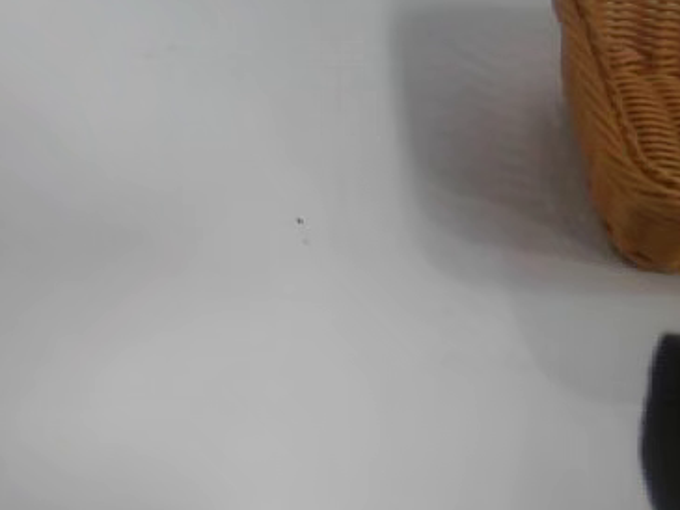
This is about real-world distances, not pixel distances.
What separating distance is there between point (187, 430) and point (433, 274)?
0.450ft

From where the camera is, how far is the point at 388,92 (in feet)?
1.73

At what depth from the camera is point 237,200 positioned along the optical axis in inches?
18.52

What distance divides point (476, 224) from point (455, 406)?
0.10 metres

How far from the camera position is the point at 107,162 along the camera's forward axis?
476mm

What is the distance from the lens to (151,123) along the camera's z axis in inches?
19.53

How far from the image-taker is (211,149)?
488 mm

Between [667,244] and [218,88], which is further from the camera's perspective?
[218,88]

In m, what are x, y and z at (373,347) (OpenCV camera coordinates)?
(0.015, 0.040, 0.427)

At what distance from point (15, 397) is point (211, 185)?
0.460ft

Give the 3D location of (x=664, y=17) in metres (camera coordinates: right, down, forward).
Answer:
(0.177, -0.130, 0.526)

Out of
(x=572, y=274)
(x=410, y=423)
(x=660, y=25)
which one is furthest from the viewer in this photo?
(x=660, y=25)

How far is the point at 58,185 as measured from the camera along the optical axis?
46.5 centimetres

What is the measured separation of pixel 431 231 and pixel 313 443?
128 millimetres

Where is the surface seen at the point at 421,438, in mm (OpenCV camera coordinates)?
(34, 75, 402)

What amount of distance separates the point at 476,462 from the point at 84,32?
31.8 centimetres

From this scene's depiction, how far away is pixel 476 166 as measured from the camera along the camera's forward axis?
500 millimetres

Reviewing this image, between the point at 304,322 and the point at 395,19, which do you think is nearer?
the point at 304,322

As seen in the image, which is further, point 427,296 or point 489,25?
point 489,25

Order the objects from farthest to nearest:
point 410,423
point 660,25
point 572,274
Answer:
point 660,25, point 572,274, point 410,423

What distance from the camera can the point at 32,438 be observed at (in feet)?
1.26

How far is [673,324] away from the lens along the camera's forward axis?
1.478 feet

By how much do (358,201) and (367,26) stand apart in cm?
13.4
